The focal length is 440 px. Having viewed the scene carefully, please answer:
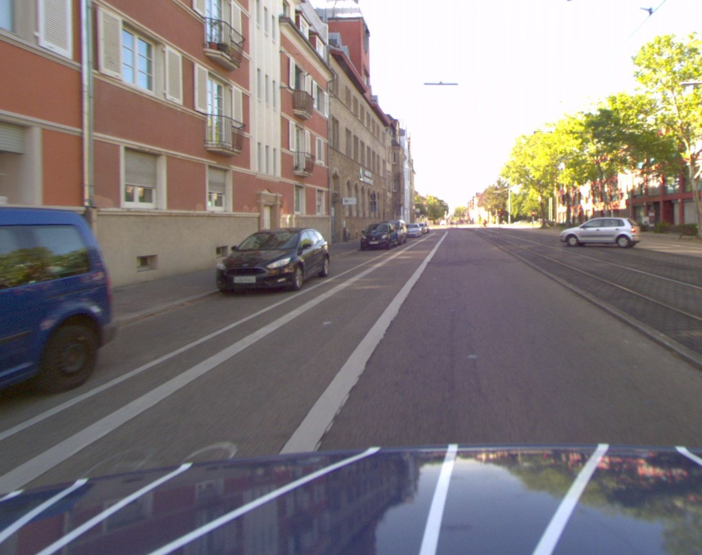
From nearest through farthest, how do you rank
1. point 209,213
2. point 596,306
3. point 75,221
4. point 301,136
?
point 596,306, point 75,221, point 209,213, point 301,136

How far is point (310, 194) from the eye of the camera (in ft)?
83.7

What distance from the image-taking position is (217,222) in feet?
53.8

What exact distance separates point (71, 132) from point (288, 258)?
5159 mm

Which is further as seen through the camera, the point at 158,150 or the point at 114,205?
the point at 158,150

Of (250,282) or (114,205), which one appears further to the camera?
(114,205)

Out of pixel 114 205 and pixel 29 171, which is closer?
pixel 29 171

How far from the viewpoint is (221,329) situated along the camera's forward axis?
813 centimetres

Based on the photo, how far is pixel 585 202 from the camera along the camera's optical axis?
6253cm

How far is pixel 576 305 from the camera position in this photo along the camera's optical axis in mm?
7684

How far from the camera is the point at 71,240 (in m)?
5.46

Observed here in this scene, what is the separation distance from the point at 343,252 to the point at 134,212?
12176 millimetres

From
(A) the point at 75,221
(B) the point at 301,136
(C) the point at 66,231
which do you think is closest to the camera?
(C) the point at 66,231

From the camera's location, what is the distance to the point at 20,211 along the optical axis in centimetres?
1010

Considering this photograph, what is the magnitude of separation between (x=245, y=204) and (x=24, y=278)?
45.7 feet

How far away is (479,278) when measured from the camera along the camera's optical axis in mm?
11953

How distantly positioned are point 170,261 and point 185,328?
20.4ft

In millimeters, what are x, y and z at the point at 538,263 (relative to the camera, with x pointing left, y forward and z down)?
(-6329, 14009, -399)

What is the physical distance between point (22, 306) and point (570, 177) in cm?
5640

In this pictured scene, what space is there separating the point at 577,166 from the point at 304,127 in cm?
3257

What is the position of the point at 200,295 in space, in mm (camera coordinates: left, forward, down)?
(3307, 11597, 335)

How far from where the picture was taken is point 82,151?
10.9 meters

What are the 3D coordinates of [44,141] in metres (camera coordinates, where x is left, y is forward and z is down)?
(5.87, 10.21, -2.79)
